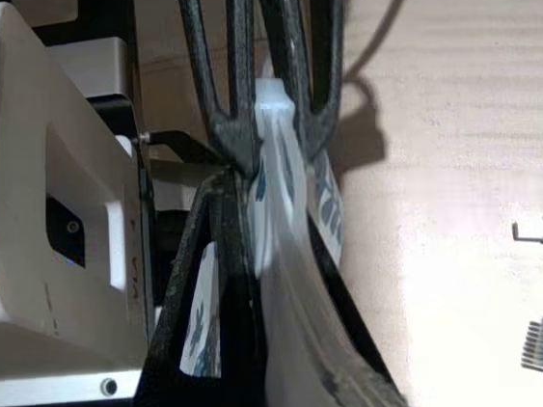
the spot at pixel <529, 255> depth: 12.8 in
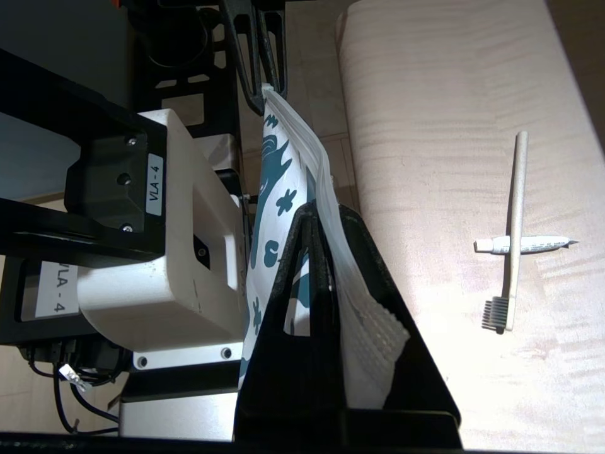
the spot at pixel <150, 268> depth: 9.4 in
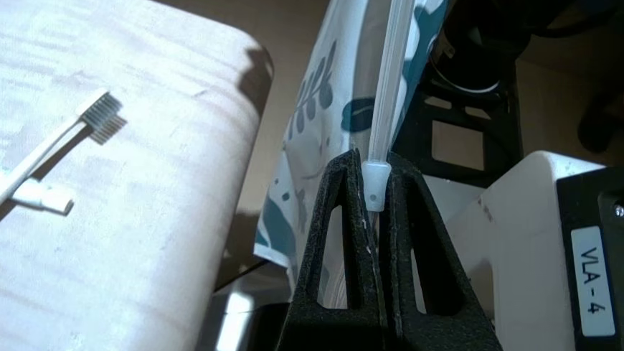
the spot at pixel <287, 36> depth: 53.4 in
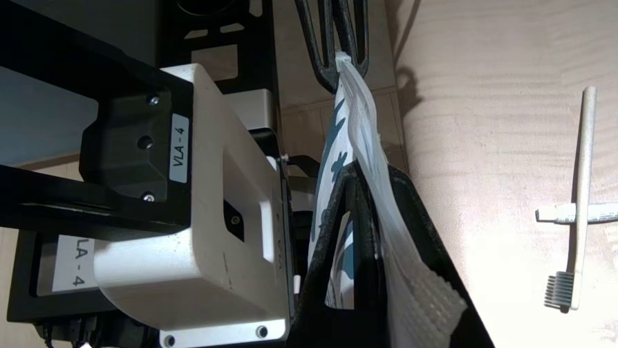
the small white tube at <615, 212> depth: 11.9 in
